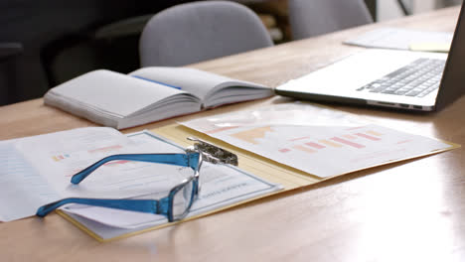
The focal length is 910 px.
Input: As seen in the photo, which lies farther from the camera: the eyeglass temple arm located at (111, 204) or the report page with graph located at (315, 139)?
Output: the report page with graph
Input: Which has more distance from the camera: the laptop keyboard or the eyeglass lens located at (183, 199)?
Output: the laptop keyboard
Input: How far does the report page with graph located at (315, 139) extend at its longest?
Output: 0.310 m
